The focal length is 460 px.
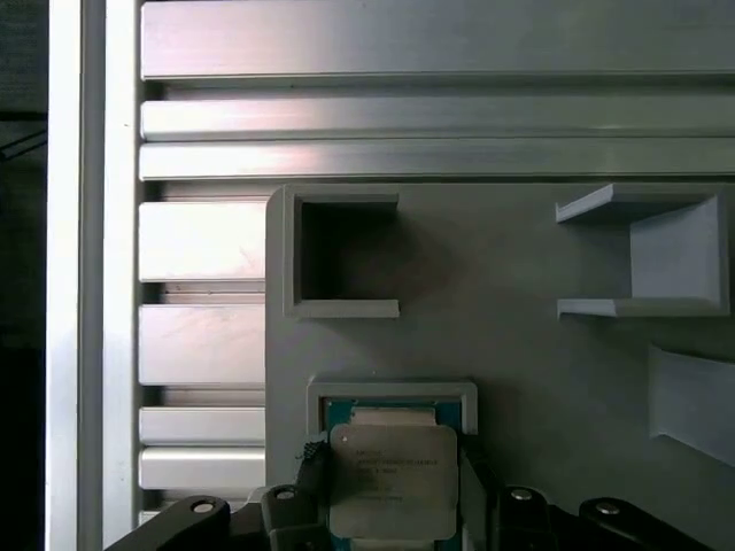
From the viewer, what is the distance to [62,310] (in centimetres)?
17.7

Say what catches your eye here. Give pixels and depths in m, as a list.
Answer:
- cpu [389, 475]: 0.148 m

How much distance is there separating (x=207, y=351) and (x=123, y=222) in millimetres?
61

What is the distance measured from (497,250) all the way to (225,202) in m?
0.11

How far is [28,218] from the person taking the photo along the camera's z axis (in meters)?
1.04

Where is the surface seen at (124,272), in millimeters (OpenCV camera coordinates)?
(-94, -3, 178)

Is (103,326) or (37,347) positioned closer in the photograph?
(103,326)

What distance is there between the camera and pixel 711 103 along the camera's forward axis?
0.17 m

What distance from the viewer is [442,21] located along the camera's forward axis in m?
0.18

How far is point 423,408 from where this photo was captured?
0.515ft

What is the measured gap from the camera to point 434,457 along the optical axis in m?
0.15

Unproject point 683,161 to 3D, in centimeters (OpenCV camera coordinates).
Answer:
(12.3, -4.6, 17.4)

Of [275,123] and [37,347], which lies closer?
[275,123]

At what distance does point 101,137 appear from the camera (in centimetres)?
18.1

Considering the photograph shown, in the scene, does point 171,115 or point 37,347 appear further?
point 37,347

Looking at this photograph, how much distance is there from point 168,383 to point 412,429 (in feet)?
0.32

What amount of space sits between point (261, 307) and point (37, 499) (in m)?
1.18

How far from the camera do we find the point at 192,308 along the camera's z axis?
17.6 centimetres
